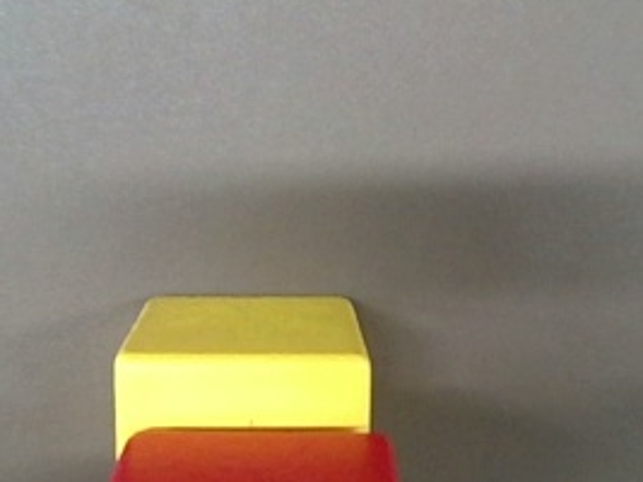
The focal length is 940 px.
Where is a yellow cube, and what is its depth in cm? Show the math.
Location: (278, 360)
Opposite edges: (116, 378), (368, 353)
Size in the image = sqrt((368 - 116)**2 + (378 - 353)**2) = 253 px
Real size ~ 4.9 cm
Depth = focal length * real size / size in the image = 940 * 4.9 / 253 = 18.2 cm
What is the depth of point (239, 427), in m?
0.180
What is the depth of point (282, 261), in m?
0.226
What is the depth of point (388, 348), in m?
0.230
